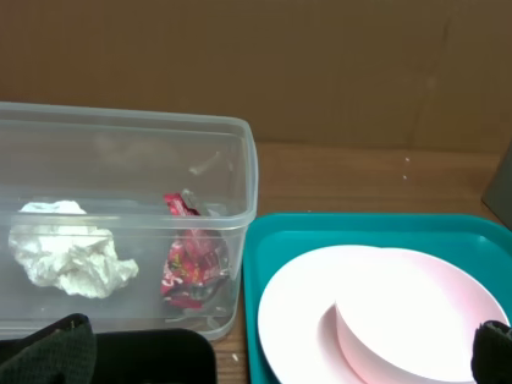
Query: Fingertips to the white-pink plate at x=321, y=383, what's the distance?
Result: The distance from the fingertips to the white-pink plate at x=321, y=383 is 18.7 cm.
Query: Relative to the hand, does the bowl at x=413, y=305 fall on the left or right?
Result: The lateral correction needed for the bowl is to the right.
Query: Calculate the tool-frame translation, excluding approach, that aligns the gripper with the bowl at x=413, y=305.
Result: The sideways and vertical offset from the gripper's axis to the bowl at x=413, y=305 is 10.3 cm to the right and 14.6 cm down.
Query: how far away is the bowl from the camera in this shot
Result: From the lens, the bowl is about 31.8 cm away.
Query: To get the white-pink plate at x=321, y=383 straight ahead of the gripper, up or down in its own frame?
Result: In the gripper's frame, pointing straight at the white-pink plate at x=321, y=383 requires the gripper to move down.
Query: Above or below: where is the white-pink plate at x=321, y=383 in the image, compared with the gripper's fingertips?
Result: The white-pink plate at x=321, y=383 appears below the gripper's fingertips in the image.
